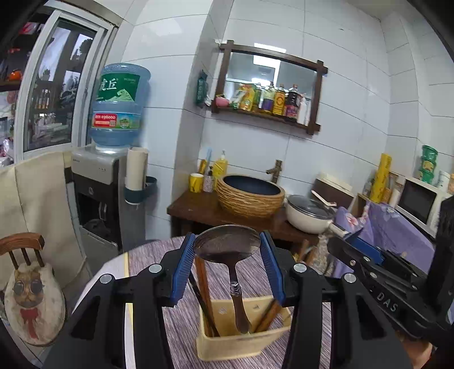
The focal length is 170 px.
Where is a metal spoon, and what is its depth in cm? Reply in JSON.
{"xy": [226, 245], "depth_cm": 11.1}
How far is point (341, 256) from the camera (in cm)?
12.8
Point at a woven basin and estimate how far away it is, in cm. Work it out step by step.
Pixel: (243, 195)
Edges: (216, 188), (281, 205)
Size in pixels = √((281 - 216)² + (205 - 188)²) = 67 px
Physical size ≈ 34.1 cm
Depth = focal length × physical size / size in pixels = 170 × 34.1 / 67 = 86.5 cm
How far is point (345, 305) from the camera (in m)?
0.047
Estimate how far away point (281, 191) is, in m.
0.936
